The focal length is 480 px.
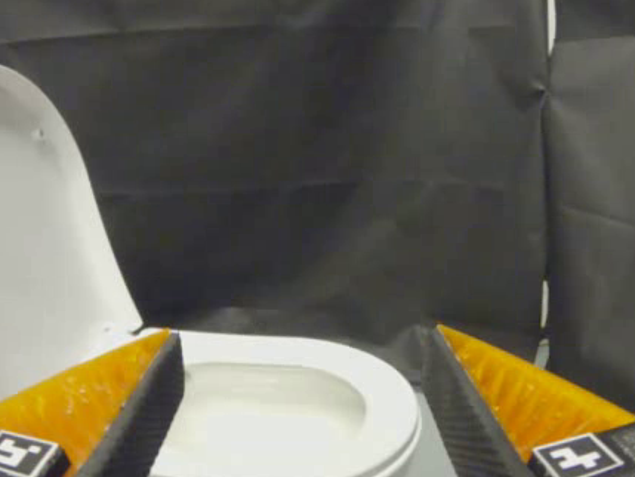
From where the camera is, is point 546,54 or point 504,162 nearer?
point 546,54

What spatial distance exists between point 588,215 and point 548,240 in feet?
0.50

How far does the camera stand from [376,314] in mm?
1193

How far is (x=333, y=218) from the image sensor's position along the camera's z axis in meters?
1.10

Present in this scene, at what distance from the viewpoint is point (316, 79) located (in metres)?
0.96

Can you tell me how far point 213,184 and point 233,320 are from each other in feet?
1.36

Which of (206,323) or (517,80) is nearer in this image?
(517,80)

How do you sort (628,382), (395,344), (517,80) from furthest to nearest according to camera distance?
1. (395,344)
2. (517,80)
3. (628,382)

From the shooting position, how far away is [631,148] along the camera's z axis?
654 mm

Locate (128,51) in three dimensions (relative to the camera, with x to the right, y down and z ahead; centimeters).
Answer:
(-41.2, -44.4, 88.9)

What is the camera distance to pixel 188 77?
93.3 cm

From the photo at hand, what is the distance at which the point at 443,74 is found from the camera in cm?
93.3

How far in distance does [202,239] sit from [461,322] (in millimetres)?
664

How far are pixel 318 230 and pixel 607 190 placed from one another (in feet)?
2.10

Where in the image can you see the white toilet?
[271,464]

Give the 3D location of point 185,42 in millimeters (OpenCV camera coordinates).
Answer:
(-281, -462, 894)

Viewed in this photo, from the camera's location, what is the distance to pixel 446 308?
1134 mm

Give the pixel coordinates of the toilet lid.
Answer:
[14, 218]

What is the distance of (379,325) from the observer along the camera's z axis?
3.944 ft
